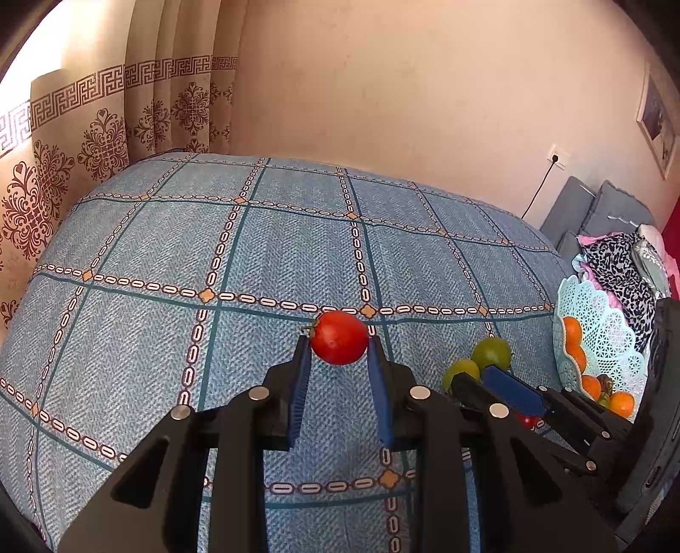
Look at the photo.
Is the blue checked bedspread at pixel <182, 279> or is the red tomato at pixel <338, 337> the farther one from the camera?
Answer:
blue checked bedspread
I want to know how far the green fruit at pixel <492, 350> is from the camera. Answer in centimeters.
Answer:
17.6
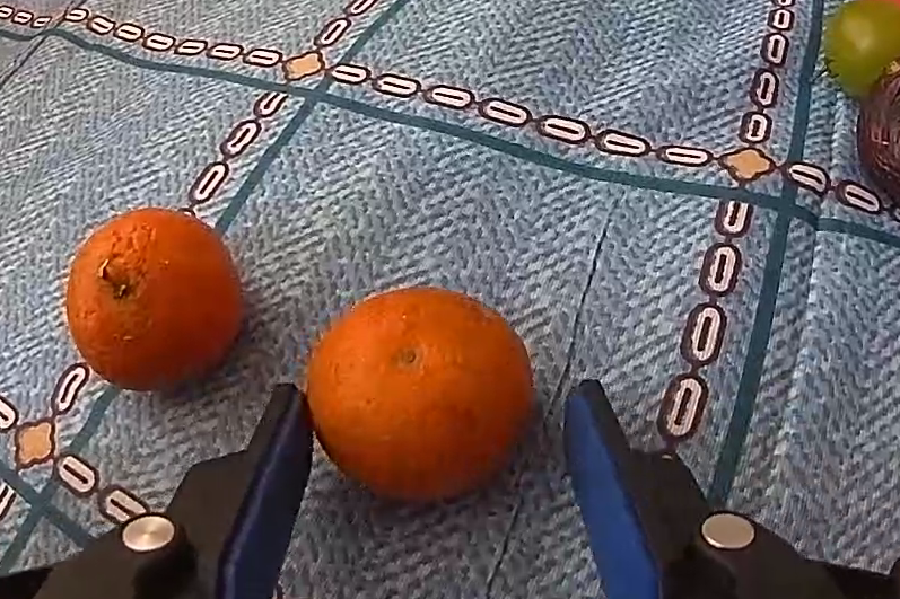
I want to know how far the oval orange fruit at pixel <417, 381> is from the camera. Answer in centimeters.
Answer:
10.9
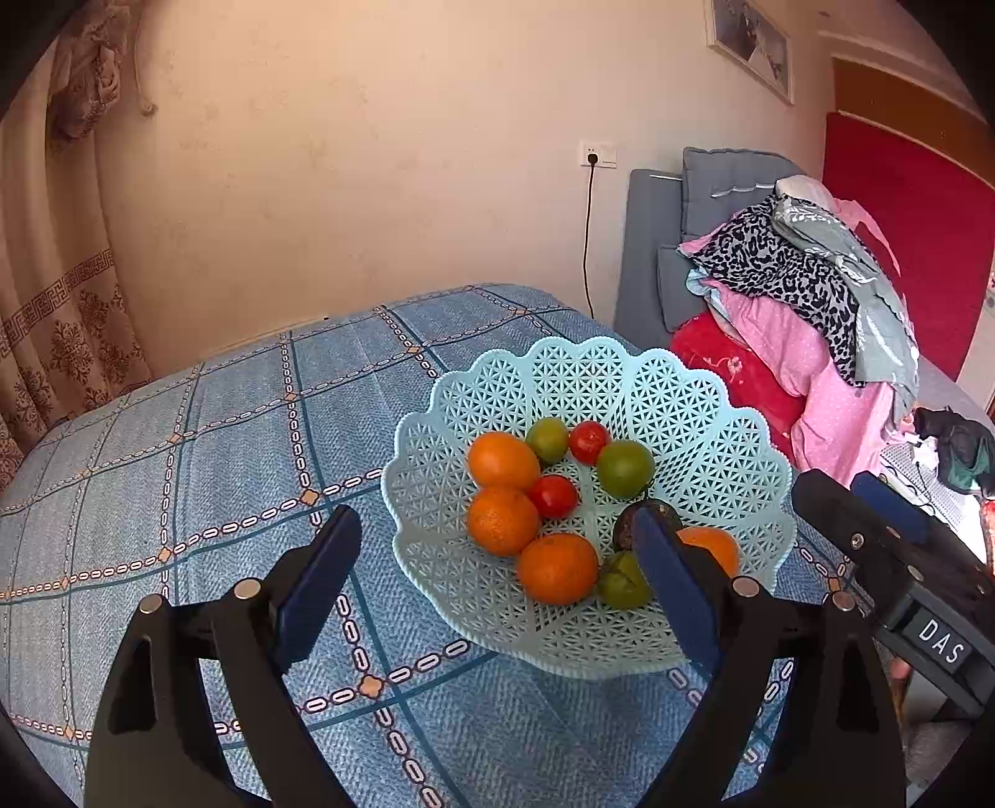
I want to know how far the small red fruit at pixel <554, 498> is from the camera. Answer in centimeters.
Answer:
20.2
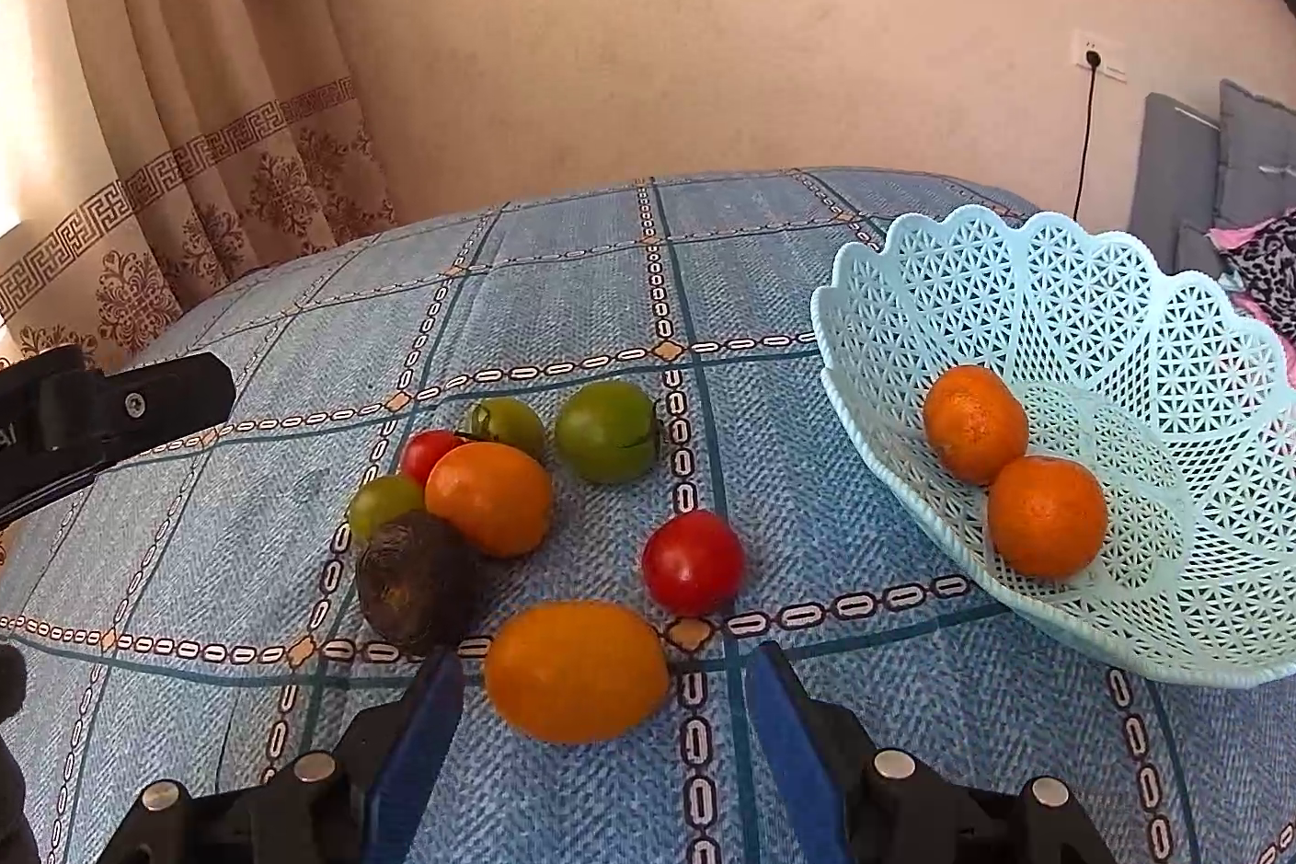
I want to know how far the dark fruit at pixel <418, 567> is from the camera. Answer in centimeters.
Answer:
15.1
